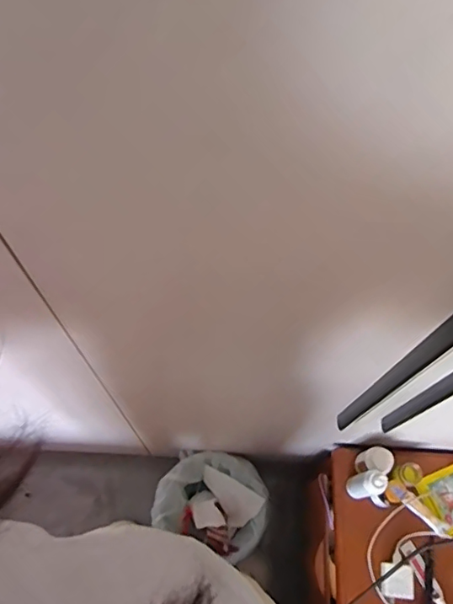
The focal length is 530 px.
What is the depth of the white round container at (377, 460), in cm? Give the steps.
Edges: (354, 460), (395, 460)
True span ≈ 7.7 cm
Span in pixels = 395 - 354 = 41 px
Distance from the camera = focal length · true span / span in pixels = 530 · 7.7 / 41 = 99.5 cm
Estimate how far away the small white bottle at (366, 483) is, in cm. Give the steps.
Edges: (345, 490), (388, 480)
True span ≈ 8.1 cm
Span in pixels = √((388 - 345)² + (490 - 480)²) = 44 px
Distance from the camera = focal length · true span / span in pixels = 530 · 8.1 / 44 = 97.6 cm
